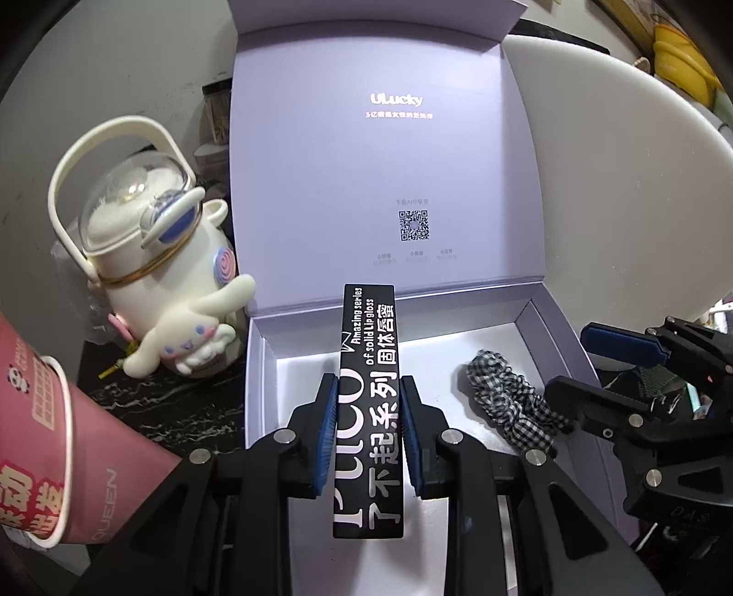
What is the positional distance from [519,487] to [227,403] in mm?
202

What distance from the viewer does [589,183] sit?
0.14 m

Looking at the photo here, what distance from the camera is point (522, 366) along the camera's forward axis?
0.21 m

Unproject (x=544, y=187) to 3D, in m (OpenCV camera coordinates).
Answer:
(0.141, -0.097, 0.174)

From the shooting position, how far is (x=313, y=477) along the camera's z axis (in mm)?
68

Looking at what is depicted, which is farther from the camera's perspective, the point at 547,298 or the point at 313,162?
the point at 547,298

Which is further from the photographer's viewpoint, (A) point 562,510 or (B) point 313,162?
(B) point 313,162

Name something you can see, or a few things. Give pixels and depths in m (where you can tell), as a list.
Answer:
- long black lip gloss box [369, 404]: 0.107 m
- open lavender gift box [263, 362]: 0.174 m
- white cartoon kettle [165, 257]: 0.116 m
- pink paper cup [68, 440]

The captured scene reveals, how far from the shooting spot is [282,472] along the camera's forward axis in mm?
67

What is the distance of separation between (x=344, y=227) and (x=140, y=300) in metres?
0.13

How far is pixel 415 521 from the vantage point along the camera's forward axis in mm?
141

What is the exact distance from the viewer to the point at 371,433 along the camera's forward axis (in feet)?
0.33

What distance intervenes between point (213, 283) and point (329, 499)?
0.497 ft

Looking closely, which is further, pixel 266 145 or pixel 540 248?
pixel 540 248

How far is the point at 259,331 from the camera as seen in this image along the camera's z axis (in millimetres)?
179

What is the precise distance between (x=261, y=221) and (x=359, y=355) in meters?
0.10

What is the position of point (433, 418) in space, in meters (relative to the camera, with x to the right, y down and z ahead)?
(0.024, 0.038, 0.090)

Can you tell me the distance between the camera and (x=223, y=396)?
194 millimetres
